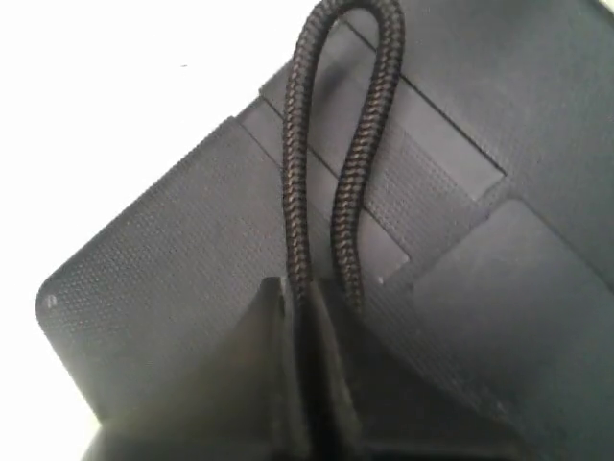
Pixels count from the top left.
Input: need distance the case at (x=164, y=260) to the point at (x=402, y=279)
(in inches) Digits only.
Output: 3.1
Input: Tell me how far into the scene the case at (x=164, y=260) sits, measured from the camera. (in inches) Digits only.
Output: 6.2
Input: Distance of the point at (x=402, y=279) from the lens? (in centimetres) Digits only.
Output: 14.4
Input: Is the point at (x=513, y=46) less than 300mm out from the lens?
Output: yes
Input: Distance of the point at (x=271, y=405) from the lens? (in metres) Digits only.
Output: 0.061
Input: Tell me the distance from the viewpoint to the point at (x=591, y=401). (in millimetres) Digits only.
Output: 129
